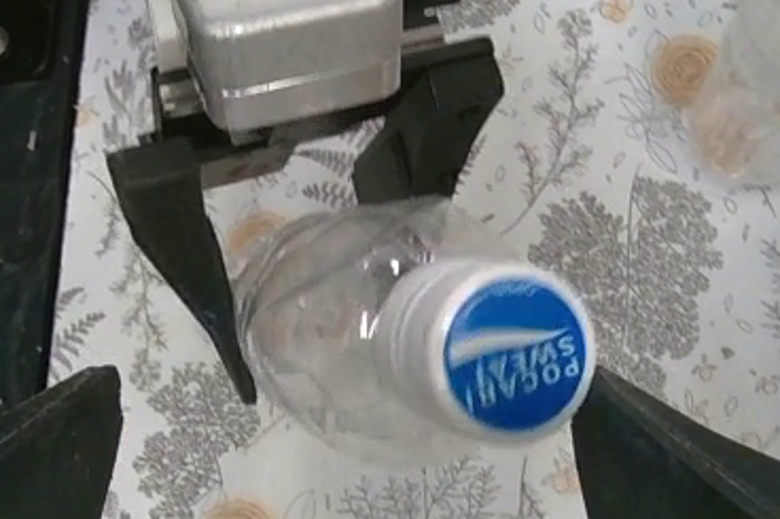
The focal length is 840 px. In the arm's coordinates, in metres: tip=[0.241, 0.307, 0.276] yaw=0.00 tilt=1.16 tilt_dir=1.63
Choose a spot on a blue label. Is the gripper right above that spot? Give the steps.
Blue label: pixel (511, 352)
Where the gripper would land: (357, 401)
Offset right in the picture ≈ 0.029 m
Offset up in the picture ≈ 0.002 m
Picture right, in the arm's axes = (cos(yaw), sin(yaw)) = (cos(0.00), sin(0.00)) = (1.000, 0.000)
Picture up, in the arm's axes = (-sin(yaw), cos(yaw)) = (0.000, 1.000)
Move = offset right · picture right + offset up · picture up = 0.029 · (1.000, 0.000) + 0.002 · (0.000, 1.000) = (0.029, 0.002) m
Goal = tip + move = (0.241, 0.307) + (0.029, 0.002) = (0.270, 0.309) m
Length of the move = √(0.029² + 0.002²) = 0.029 m
Lined up (within 0.02 m)? 0.029 ≥ 0.02, so no
